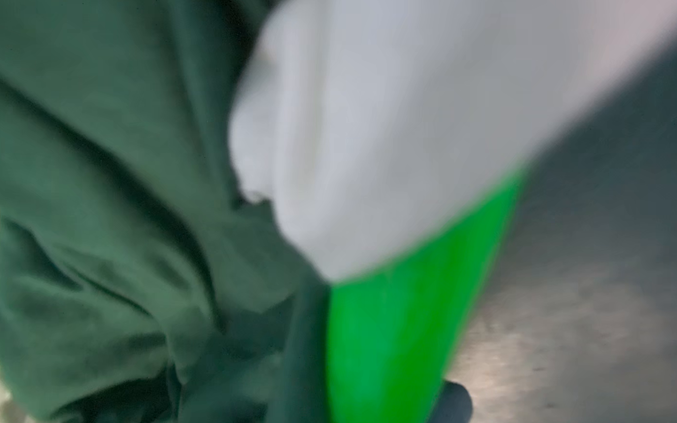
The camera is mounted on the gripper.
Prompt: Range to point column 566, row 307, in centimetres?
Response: 14.5

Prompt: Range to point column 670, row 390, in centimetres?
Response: 13.9

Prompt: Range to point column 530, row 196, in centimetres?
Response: 14.1

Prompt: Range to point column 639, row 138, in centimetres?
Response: 12.8

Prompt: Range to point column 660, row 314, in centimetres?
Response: 13.6

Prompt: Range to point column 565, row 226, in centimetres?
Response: 14.0

